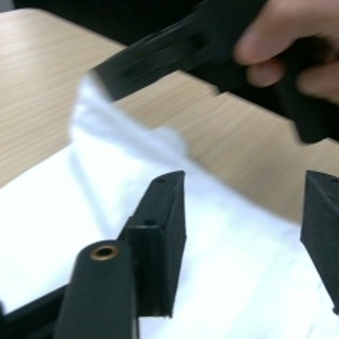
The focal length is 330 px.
Input: Can you tell how far the cloth at <37, 218> is from the camera in mm? Digits only.
Output: 229
Input: How far is the surface at <31, 215> from where the picture was taken in mm? Digits only.
Output: 231
Input: how far apart the surface at <54, 263> and the cloth at <37, 218>
[mm] Digits only.
Output: 38
Input: Pick the nearer of the surface at <103, 124> and the surface at <24, 278>.
Output: surface at <24, 278>
